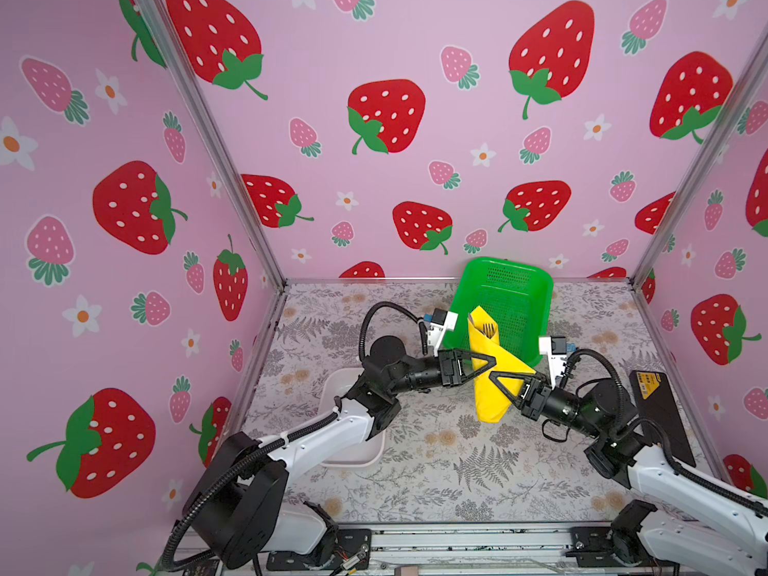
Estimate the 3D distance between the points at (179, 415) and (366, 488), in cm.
42.7
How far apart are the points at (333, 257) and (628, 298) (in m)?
0.959
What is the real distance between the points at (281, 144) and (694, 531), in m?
1.142
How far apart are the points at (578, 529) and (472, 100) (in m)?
0.960
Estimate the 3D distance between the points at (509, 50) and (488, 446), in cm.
87.4
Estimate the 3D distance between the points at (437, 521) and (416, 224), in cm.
78.3
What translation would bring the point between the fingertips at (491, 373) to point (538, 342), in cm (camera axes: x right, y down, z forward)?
7.8, -5.9, -2.9
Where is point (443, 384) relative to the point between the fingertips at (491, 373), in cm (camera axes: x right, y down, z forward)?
-8.9, 1.1, -5.1
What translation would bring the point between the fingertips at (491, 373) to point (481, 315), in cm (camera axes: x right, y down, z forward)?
-1.7, -10.5, 2.6
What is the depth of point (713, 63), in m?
0.814
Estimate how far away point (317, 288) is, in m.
1.225
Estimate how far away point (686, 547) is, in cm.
56.2
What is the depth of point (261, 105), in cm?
83.7
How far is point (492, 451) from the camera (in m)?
0.887
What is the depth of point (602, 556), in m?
0.740
